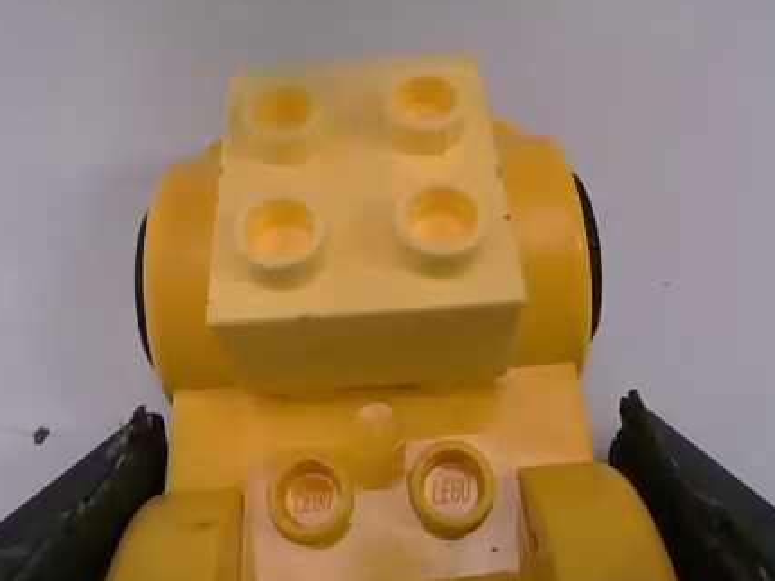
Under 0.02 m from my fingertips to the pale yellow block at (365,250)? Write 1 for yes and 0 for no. 0
